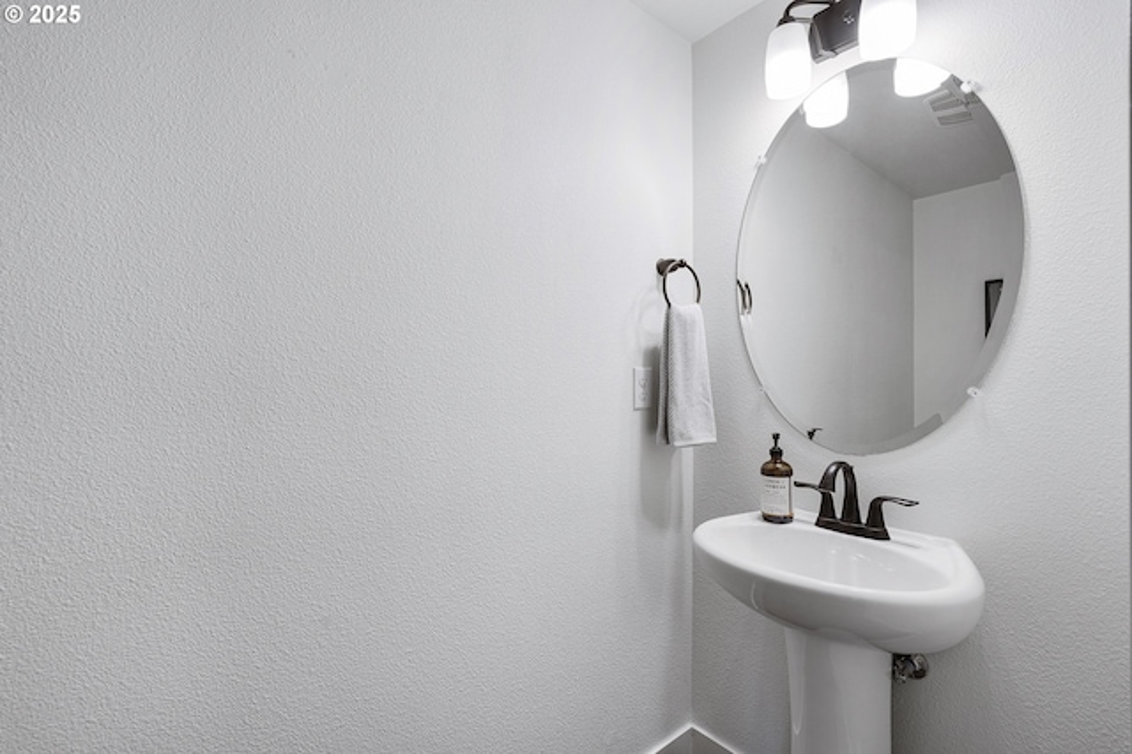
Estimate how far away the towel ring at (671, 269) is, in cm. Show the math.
Endpoints: (670, 258), (670, 306)
True size ≈ 14.5 cm
Size in pixels = 306 − 258 = 48 px
Focal length ≈ 530 px
Distance from the camera = focal length × true size / size in pixels = 530 × 14.5 / 48 = 160.1 cm
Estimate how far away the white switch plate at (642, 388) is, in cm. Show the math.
Endpoints: (642, 366), (643, 411)
True size ≈ 13.0 cm
Size in pixels = √((643 − 642)² + (411 − 366)²) = 45 px
Distance from the camera = focal length × true size / size in pixels = 530 × 13.0 / 45 = 153.1 cm
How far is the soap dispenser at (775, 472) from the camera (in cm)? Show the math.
Endpoints: (776, 432), (777, 523)
True size ≈ 23.4 cm
Size in pixels = √((777 − 776)² + (523 − 432)²) = 91 px
Distance from the camera = focal length × true size / size in pixels = 530 × 23.4 / 91 = 136.3 cm
